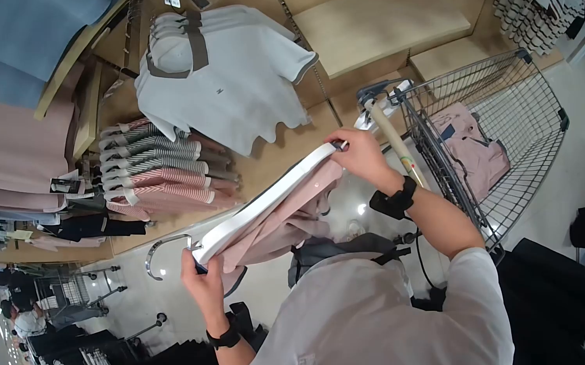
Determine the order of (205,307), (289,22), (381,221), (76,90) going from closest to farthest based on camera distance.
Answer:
(205,307) → (76,90) → (289,22) → (381,221)

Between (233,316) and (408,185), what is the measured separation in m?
0.383

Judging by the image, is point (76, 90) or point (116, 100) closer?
point (76, 90)

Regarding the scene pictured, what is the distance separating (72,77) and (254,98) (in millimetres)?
642

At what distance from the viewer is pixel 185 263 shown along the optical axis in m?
0.342

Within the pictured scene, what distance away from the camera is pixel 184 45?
0.487 m

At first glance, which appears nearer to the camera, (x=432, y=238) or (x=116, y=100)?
(x=432, y=238)

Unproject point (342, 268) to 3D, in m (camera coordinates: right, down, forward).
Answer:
(0.104, 0.177, 0.464)

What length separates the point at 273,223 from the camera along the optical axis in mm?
461

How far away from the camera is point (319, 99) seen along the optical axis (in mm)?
1337

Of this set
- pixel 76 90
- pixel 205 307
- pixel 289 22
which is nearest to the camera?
pixel 205 307

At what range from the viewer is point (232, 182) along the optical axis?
1.321 metres

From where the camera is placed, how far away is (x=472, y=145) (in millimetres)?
783

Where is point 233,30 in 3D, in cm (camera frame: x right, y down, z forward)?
(-14.5, -38.7, 50.5)

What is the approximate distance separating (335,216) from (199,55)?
1.229 m

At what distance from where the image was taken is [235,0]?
0.576 m

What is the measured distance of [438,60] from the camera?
108.3 cm

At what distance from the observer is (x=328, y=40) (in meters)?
0.645

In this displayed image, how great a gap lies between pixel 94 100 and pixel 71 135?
12.3cm

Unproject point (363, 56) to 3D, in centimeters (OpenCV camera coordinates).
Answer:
(20.8, -35.7, 59.5)

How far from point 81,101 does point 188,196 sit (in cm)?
53.3

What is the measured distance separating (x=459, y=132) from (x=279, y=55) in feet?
2.554
